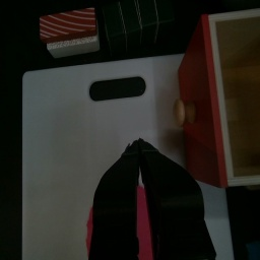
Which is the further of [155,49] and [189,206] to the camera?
[155,49]

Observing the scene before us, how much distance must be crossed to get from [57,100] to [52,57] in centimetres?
5.3

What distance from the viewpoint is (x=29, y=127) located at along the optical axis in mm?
234

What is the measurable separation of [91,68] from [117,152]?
0.104m

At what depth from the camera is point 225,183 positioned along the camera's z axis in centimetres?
13.1

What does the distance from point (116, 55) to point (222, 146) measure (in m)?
0.178

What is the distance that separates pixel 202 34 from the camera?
0.148 m

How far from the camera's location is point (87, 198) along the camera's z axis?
0.222 m

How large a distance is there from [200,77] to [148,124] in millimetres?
93

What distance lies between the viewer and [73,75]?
24.2 centimetres

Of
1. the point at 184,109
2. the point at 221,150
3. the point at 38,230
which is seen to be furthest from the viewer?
the point at 38,230

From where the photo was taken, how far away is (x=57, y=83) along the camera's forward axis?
0.790 feet

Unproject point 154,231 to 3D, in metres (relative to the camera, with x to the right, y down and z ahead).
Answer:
(0.015, 0.049, 0.102)

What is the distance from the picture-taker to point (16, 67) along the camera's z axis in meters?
0.245

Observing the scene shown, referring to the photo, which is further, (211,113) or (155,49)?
(155,49)

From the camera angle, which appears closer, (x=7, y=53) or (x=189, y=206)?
(x=189, y=206)

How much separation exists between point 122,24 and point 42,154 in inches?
6.98

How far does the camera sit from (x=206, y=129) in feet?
0.499

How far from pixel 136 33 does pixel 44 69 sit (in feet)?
0.482

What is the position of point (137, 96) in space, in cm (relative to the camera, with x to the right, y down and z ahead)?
(1.2, -3.7, 23.8)

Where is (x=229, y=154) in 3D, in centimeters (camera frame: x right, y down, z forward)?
(8.4, 1.5, 13.3)

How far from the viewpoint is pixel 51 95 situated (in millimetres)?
239

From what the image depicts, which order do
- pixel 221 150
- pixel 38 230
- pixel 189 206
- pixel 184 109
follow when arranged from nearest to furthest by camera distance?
pixel 189 206, pixel 221 150, pixel 184 109, pixel 38 230
